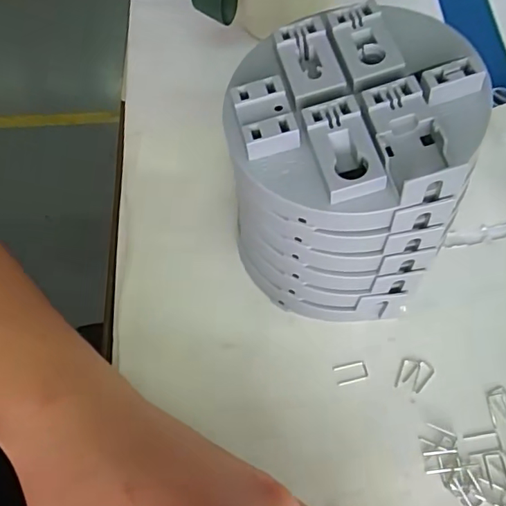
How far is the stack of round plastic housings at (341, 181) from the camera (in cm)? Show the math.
Endpoints: (361, 3), (361, 321)
Physical size ≈ 14.6 cm
Size in pixels = 321 − 3 = 318 px
Focal length ≈ 520 px
Depth = focal length × physical size / size in pixels = 520 × 14.6 / 318 = 23.9 cm
